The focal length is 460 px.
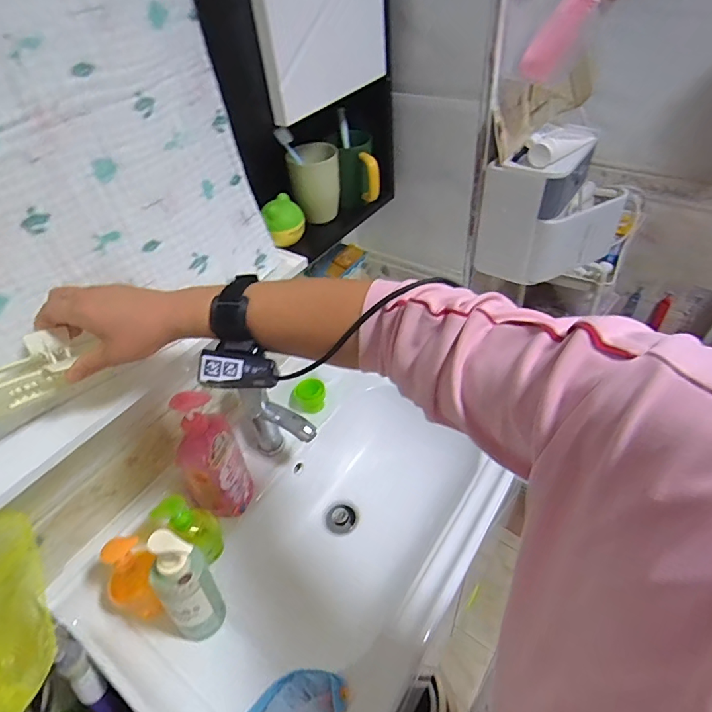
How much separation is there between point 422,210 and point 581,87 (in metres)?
0.336

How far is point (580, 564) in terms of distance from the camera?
25.3 cm

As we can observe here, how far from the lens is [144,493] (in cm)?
73.1

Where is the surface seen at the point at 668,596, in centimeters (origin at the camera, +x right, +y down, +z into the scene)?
(14.0, 10.8, 20.7)

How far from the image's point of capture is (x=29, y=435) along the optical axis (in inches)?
19.75

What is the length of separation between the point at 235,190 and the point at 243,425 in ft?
1.385

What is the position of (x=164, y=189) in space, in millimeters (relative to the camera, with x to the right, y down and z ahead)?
(-218, -190, 528)

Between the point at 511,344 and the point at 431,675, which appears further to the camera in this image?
the point at 431,675

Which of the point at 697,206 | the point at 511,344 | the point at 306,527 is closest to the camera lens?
the point at 511,344

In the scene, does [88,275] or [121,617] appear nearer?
[88,275]

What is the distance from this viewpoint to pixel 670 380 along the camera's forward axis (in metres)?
0.224

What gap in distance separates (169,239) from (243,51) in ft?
0.757

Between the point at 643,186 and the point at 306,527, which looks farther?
the point at 643,186

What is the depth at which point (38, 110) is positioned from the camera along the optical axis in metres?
0.418

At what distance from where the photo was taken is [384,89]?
70.8 cm

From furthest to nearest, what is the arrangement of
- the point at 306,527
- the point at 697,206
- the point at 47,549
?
the point at 697,206 → the point at 306,527 → the point at 47,549

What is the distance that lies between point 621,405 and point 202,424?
1.880ft

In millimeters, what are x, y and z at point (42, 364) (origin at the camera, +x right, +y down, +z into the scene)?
(-295, 8, 435)

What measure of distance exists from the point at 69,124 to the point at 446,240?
620mm

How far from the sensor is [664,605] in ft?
0.684

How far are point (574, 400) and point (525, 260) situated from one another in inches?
25.92

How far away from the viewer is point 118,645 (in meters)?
0.644

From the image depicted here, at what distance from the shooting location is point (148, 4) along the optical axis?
45.9cm
